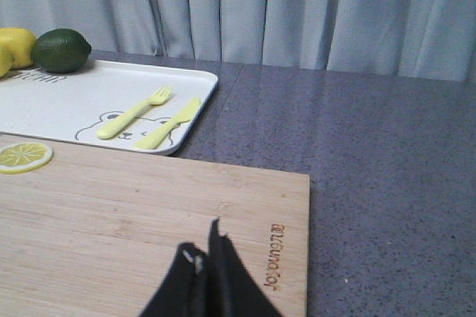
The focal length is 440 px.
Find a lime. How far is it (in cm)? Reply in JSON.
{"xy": [60, 51], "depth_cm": 66.1}
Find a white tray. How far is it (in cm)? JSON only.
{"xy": [34, 103], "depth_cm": 59.1}
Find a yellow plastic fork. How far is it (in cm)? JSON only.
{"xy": [109, 130], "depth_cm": 51.5}
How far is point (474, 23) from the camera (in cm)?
65.4
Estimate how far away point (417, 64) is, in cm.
70.6
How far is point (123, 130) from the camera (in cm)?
52.8
